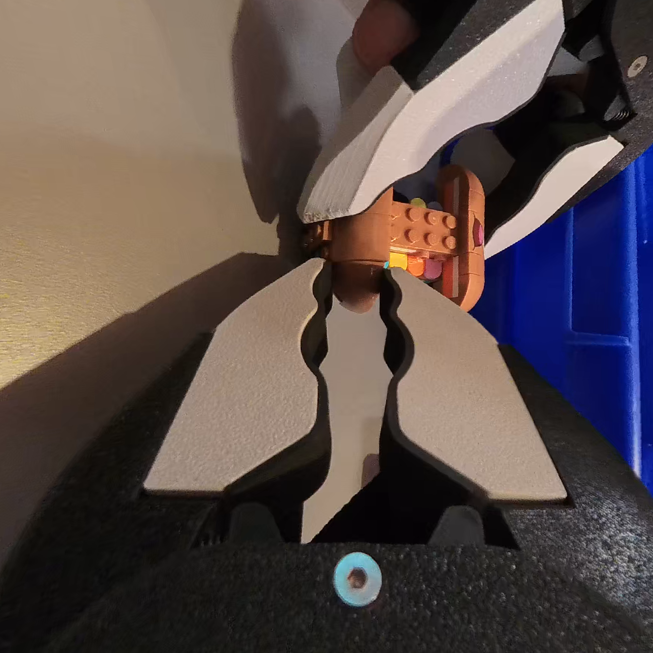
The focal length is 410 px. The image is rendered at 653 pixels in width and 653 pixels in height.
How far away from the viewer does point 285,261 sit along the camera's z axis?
0.16 metres

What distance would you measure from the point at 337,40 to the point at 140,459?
0.629ft

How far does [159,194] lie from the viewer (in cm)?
12.6

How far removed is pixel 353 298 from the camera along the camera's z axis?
14.1 cm

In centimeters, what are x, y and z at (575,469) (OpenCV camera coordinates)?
(4.2, 2.4, 6.7)

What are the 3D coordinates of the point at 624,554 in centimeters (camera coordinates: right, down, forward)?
(4.2, 3.2, 5.6)

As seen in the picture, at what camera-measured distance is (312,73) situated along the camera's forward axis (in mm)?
168

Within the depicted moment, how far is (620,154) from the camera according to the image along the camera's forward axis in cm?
14.1

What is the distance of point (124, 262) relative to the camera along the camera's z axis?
0.392ft

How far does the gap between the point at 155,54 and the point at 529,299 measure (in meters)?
0.17

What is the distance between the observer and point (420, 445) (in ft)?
0.23

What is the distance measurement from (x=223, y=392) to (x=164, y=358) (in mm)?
53

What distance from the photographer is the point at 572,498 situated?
63 millimetres

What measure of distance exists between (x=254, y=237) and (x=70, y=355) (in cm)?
6.8

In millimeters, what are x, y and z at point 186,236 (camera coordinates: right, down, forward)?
(-44, -29, 132)

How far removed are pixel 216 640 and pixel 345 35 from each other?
8.63 inches

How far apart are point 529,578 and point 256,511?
38 millimetres

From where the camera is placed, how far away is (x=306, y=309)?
10.4 centimetres
